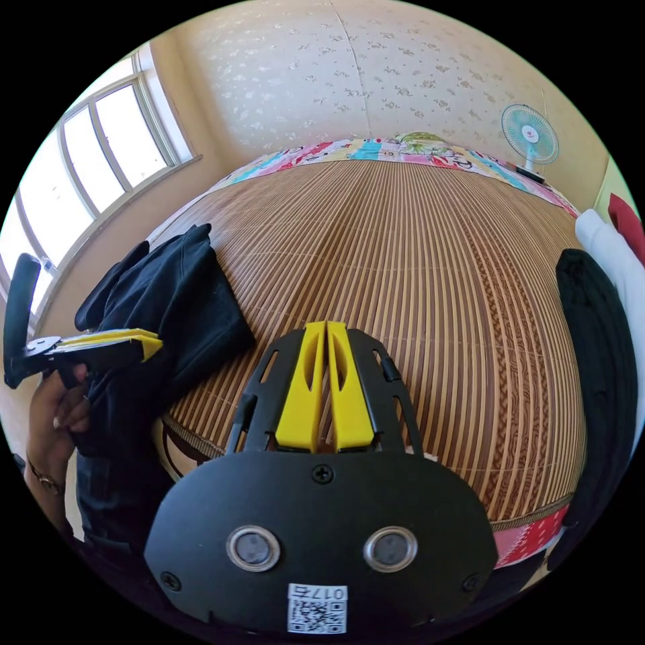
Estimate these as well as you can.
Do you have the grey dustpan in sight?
No.
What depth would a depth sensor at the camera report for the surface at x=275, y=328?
7.5 inches.
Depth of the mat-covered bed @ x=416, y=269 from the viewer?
7.8 inches.
